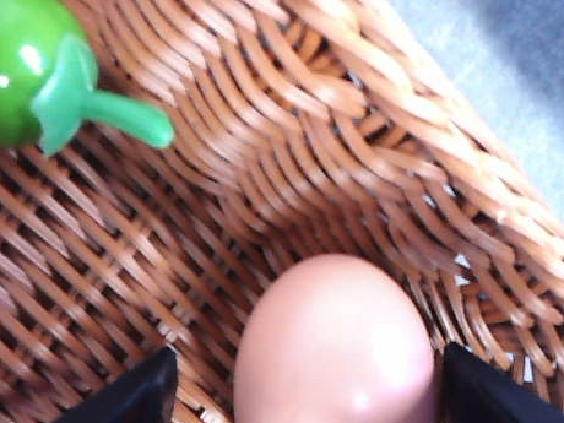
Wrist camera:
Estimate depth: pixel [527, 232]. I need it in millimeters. Pixel [527, 232] sits about 100 mm away.
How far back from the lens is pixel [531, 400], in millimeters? 94 mm from the camera.
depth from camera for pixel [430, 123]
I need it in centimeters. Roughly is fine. Depth: 10 cm.
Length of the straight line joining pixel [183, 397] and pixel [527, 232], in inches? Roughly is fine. I get 4 in.
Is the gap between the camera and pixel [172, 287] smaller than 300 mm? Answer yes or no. Yes
